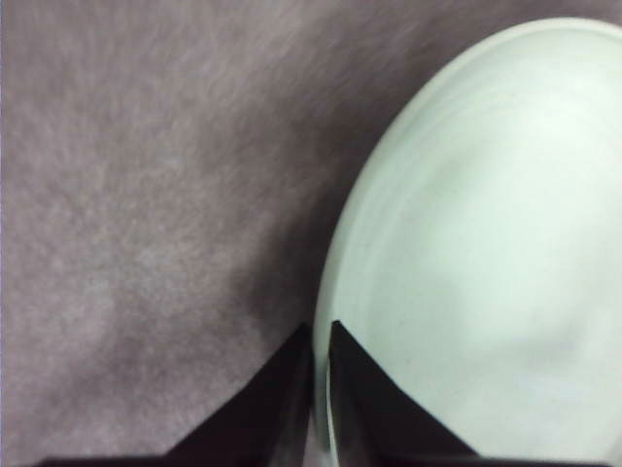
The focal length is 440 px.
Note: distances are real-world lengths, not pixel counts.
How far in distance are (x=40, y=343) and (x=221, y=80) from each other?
3.50 inches

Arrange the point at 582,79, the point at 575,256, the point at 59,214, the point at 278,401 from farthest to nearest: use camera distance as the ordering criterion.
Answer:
1. the point at 575,256
2. the point at 582,79
3. the point at 59,214
4. the point at 278,401

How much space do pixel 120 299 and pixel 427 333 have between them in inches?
3.80

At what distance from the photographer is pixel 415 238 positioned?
0.462 ft

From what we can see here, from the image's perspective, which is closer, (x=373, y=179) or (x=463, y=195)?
(x=373, y=179)

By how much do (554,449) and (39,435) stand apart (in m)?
0.178

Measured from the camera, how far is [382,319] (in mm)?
140

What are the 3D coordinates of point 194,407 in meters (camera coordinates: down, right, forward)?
(0.053, -0.038, 0.134)

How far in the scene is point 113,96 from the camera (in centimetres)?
12.1

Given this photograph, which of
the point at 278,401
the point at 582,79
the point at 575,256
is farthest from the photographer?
the point at 575,256

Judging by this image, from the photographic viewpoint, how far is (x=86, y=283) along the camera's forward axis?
12.3 centimetres

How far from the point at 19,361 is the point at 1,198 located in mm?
44

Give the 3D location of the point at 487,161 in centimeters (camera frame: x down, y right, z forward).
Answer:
(-2.3, 5.5, 14.5)

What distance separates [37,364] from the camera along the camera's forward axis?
4.76 inches

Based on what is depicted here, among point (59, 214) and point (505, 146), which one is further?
point (505, 146)

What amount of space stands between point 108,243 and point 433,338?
10.6 cm

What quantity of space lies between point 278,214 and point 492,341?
0.294ft

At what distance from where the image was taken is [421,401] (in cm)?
14.9

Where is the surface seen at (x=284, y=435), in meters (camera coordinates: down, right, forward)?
(0.035, -0.006, 0.075)

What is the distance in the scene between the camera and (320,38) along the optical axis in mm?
135

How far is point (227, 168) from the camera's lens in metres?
0.130

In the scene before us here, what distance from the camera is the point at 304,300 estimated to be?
0.140 metres

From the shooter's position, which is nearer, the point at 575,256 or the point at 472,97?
the point at 472,97
